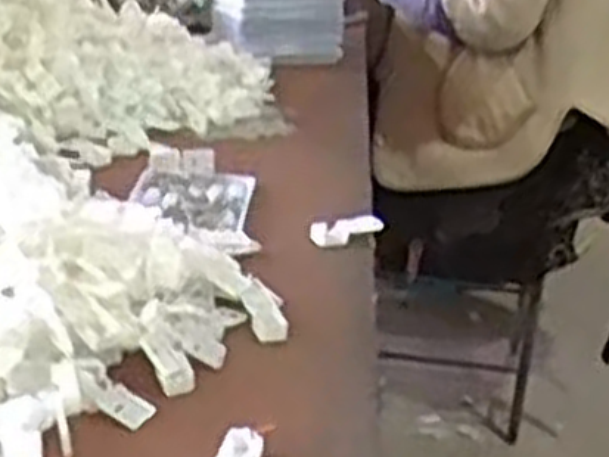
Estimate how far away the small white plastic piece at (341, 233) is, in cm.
90.2
